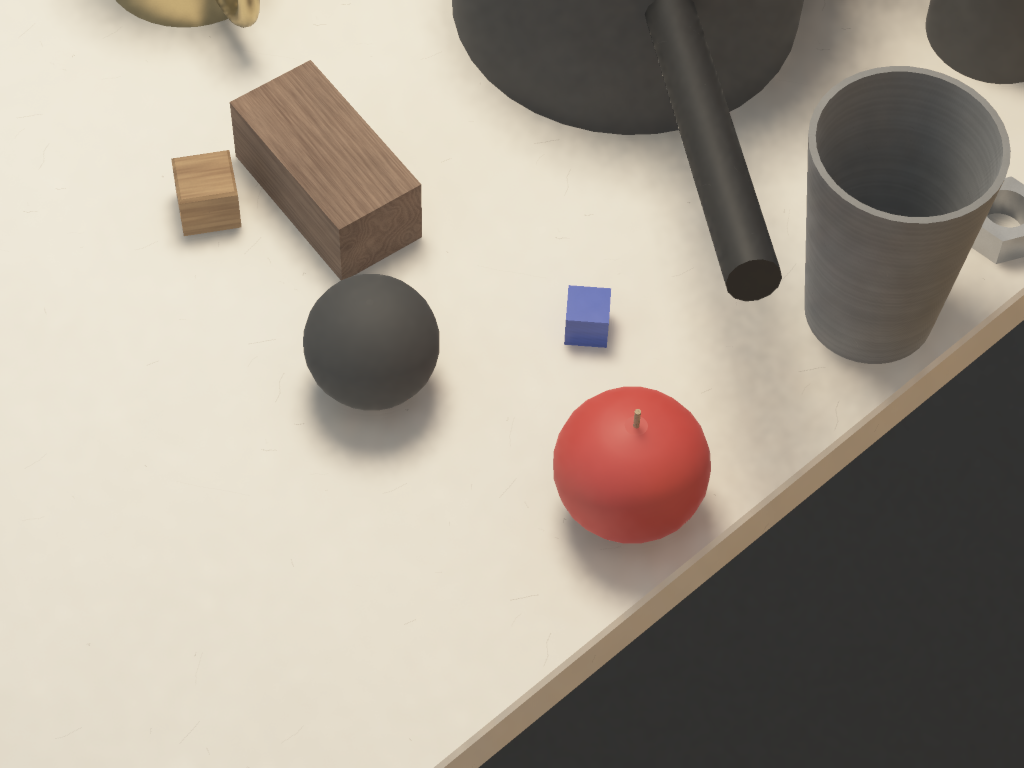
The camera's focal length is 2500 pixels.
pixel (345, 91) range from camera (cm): 115.1
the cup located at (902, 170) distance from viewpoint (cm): 105.5
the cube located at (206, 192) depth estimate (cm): 108.4
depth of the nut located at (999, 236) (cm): 109.1
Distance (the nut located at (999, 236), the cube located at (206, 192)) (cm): 34.5
